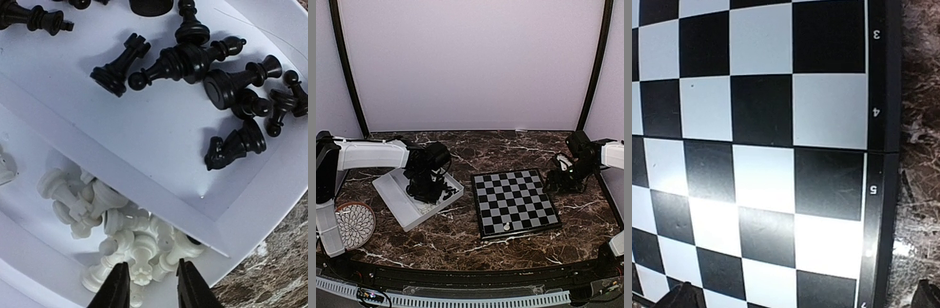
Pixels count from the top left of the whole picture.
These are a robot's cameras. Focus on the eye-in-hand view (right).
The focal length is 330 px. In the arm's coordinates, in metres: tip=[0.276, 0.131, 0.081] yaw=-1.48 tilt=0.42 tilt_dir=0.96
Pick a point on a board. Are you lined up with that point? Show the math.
Board: pixel (736, 101)
Where the gripper would land: (844, 232)
Gap right in the image ≈ -0.053 m
Gap up in the image ≈ 0.059 m
Image right, in the arm's axes = (cos(yaw), sin(yaw)) = (cos(-1.48), sin(-1.48)) = (0.091, -0.996)
Image up, in the arm's axes = (-sin(yaw), cos(yaw)) = (0.996, 0.091)
Move = gap right × image right + gap up × image up = -0.053 × (0.091, -0.996) + 0.059 × (0.996, 0.091) = (0.054, 0.058) m
Goal = tip + move = (0.276, 0.131) + (0.054, 0.058) = (0.330, 0.189) m
Length of the move = √(0.054² + 0.058²) = 0.079 m
Lined up (within 0.02 m)? 0.079 ≥ 0.02, so no
